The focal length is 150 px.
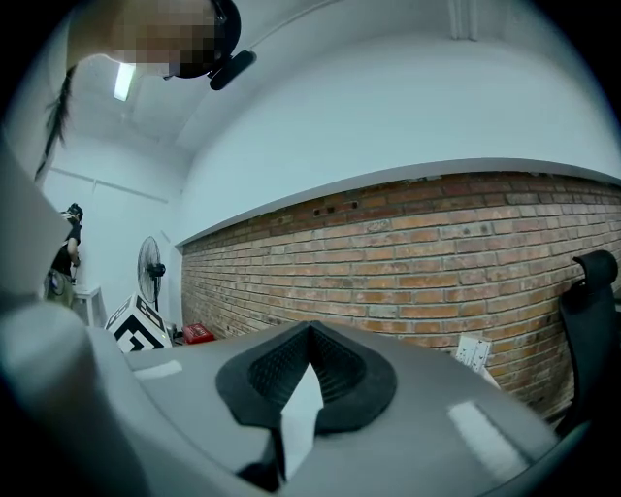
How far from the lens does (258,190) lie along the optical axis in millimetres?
820

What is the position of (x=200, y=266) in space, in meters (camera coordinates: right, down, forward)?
(-1.264, 0.222, 1.449)

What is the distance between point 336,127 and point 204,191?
4.837 feet

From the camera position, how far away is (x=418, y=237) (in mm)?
516

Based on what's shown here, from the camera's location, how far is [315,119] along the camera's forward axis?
26.95 inches

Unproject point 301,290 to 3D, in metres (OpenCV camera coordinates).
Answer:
(-0.047, 0.226, 0.741)

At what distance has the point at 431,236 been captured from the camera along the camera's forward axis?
0.490 m

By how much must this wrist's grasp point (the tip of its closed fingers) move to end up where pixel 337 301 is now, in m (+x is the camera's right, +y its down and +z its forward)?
(0.129, 0.195, 0.535)

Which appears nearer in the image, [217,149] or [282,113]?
[282,113]

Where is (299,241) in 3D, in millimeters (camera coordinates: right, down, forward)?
(-60, -32, 790)

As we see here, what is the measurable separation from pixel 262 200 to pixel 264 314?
2.245 feet

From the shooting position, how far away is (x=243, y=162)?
98.6 centimetres

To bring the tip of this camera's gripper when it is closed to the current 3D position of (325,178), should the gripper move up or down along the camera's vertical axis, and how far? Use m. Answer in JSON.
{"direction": "up", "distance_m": 0.354}

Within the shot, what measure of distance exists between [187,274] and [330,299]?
2.094 m

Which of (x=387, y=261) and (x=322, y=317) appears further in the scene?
(x=322, y=317)

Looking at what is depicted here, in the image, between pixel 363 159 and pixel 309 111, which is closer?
pixel 363 159

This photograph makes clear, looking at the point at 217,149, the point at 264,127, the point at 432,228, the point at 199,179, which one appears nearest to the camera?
the point at 432,228

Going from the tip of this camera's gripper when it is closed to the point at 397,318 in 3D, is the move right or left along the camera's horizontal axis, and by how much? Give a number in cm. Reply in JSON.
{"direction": "right", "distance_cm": 35.7}

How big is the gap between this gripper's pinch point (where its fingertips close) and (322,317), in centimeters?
62.7

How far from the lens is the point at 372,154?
509 millimetres

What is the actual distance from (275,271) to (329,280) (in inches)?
13.54

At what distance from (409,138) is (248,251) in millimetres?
1111

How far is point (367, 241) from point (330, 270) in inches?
8.47

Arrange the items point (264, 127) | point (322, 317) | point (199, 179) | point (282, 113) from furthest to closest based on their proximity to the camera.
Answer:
point (199, 179) > point (264, 127) > point (282, 113) > point (322, 317)

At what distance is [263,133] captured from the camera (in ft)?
3.018

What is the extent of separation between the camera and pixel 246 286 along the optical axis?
963 mm

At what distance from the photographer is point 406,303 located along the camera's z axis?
1.647 feet
